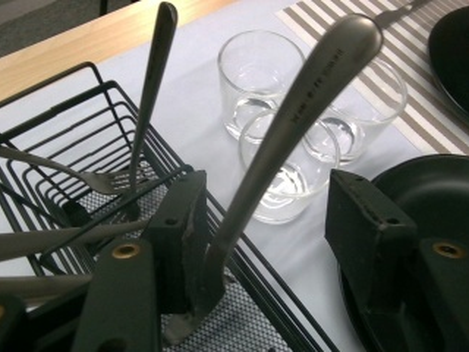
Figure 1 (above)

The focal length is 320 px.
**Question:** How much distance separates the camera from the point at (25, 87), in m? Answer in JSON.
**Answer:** {"value_m": 0.370}

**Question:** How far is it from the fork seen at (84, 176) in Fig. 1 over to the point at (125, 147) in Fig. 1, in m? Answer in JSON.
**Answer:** {"value_m": 0.086}

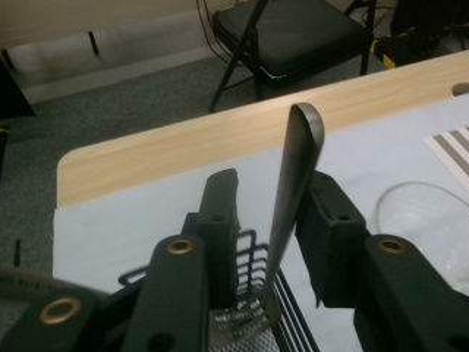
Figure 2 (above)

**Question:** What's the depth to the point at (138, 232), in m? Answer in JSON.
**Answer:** {"value_m": 0.307}

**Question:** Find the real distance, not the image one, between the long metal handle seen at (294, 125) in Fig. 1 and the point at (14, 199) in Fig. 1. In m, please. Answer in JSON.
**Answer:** {"value_m": 0.141}

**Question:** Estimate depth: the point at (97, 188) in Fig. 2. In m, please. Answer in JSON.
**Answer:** {"value_m": 0.362}

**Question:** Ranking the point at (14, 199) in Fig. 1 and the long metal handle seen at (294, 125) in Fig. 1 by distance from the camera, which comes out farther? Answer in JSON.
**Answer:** {"value": "point at (14, 199) in Fig. 1"}

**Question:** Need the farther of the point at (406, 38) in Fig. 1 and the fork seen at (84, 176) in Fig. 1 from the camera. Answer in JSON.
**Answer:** {"value": "point at (406, 38) in Fig. 1"}

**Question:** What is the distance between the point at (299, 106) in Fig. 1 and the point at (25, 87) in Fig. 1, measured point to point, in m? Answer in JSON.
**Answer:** {"value_m": 0.380}

